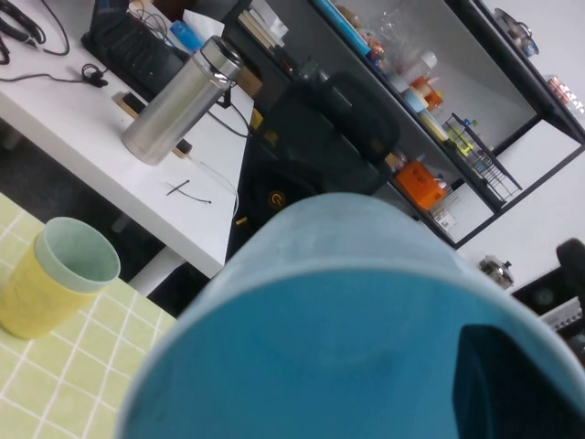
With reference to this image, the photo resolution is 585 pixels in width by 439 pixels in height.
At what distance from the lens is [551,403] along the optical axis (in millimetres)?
82

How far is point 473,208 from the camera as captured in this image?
2751 millimetres

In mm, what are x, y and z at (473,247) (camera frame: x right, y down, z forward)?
(901, 114, 2819)

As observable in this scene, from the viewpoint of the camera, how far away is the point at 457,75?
2569 millimetres

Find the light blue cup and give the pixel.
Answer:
(347, 339)

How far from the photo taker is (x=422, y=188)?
2.550 m

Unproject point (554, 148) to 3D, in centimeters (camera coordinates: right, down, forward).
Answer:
(122.6, -36.1, 264.9)

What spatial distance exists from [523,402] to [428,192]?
253.4 centimetres

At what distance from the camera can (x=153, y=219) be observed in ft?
2.748

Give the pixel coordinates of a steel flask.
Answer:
(178,101)

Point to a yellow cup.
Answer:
(50, 275)

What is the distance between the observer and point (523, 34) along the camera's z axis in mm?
2337

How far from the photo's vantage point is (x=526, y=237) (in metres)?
2.798

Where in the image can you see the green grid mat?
(83, 385)

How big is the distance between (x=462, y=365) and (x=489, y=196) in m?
2.585

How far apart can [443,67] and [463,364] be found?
8.675 ft

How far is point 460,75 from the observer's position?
2.568 metres
